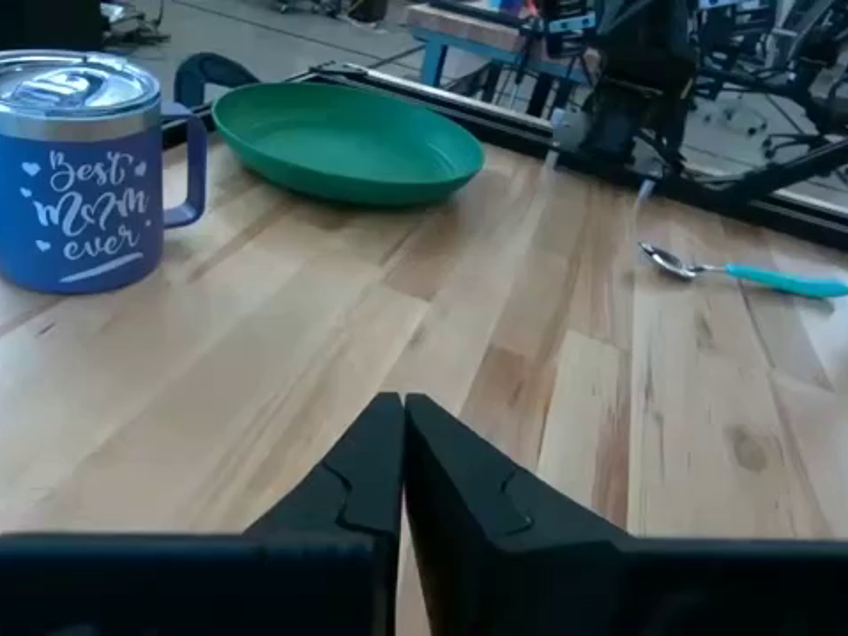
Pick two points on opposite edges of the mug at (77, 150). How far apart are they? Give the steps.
Physical span ≈ 13.7 cm
Edges: (77, 53), (77, 292)
Span in the image = 292 - 53 = 239 px
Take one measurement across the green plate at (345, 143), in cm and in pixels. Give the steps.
Physical span ≈ 24.0 cm
Edges: (216, 123), (481, 167)
Span in the image = sqrt((481 - 216)^2 + (167 - 123)^2) = 269 px
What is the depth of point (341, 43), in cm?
368.7
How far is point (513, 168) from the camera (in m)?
0.618
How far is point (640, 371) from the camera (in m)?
0.361
